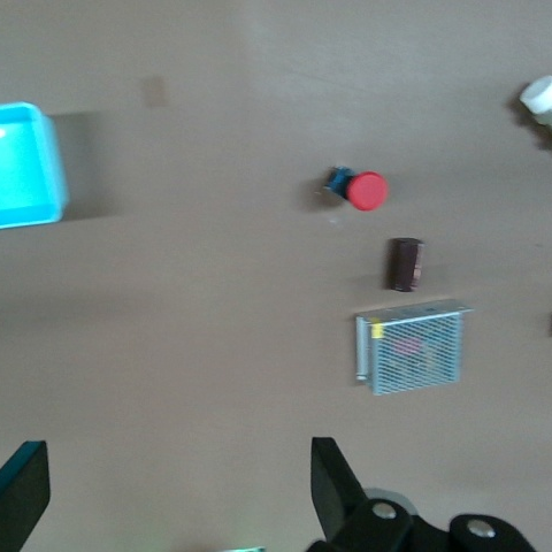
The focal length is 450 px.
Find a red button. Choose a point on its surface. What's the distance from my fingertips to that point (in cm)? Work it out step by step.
Where the fingertips would meet: pixel (182, 449), depth: about 16.4 cm
Red button: pixel (369, 186), depth: about 42.9 cm
Forward = object depth - fingertip depth = 42.9 - 16.4 = 26.5 cm
Right of the fingertips: about 16.4 cm
Down from the fingertips: about -15.3 cm
Total distance = sqrt(forward^2 + right^2 + down^2) = sqrt(26.5^2 + 16.4^2 + (-15.3)^2) = 34.7 cm
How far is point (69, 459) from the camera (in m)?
0.58
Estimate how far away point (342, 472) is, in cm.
12.5
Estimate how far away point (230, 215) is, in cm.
50.3
